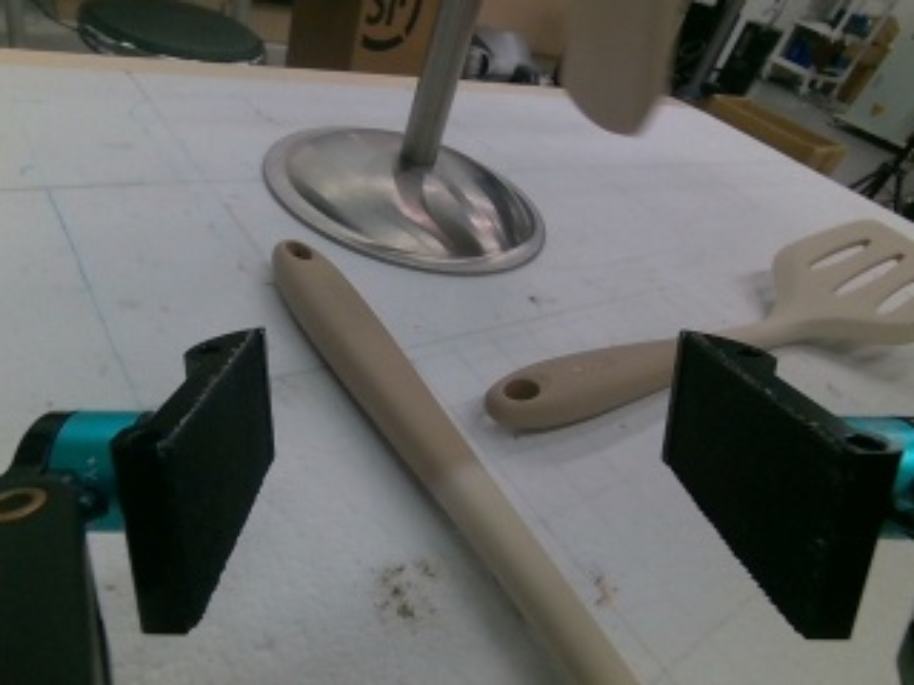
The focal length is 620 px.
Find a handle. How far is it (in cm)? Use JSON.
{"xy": [338, 321], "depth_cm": 20.2}
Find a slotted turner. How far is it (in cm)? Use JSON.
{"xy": [866, 289], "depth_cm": 31.7}
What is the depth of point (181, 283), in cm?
22.0
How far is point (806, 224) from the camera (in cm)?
46.7
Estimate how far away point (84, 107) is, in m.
0.305
